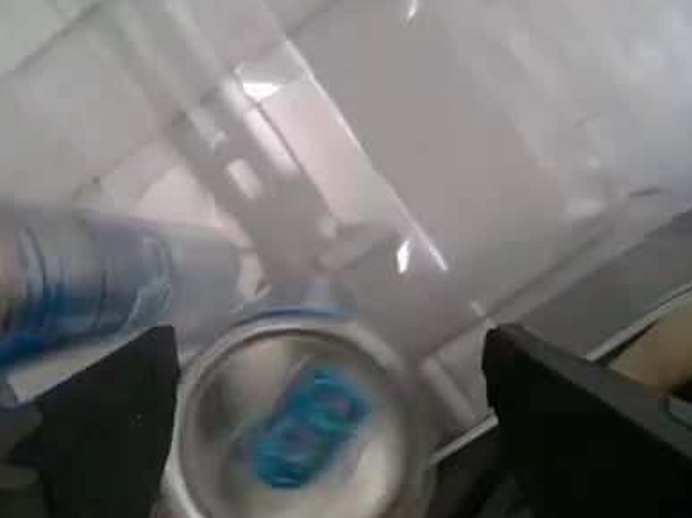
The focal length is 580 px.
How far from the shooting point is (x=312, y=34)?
0.824ft

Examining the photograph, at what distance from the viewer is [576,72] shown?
25.0 cm

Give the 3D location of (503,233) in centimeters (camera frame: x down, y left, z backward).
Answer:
(-1.1, -6.5, -25.1)

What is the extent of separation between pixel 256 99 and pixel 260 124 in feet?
0.037

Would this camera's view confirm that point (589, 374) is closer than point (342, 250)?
Yes

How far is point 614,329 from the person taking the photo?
8.79 inches

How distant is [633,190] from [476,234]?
0.066 m

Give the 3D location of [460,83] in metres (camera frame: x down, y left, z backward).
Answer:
(-0.075, -0.048, -0.251)

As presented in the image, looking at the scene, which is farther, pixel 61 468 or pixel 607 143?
pixel 607 143

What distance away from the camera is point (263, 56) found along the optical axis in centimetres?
25.2

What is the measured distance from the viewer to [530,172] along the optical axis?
0.823 ft

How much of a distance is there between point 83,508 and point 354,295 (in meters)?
0.191

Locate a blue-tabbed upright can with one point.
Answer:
(299, 436)

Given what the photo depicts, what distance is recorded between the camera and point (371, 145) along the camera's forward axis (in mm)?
251

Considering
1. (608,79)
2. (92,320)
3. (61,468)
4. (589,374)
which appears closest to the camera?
(61,468)

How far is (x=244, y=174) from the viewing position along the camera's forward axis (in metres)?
0.252

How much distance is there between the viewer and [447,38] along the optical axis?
25.0cm
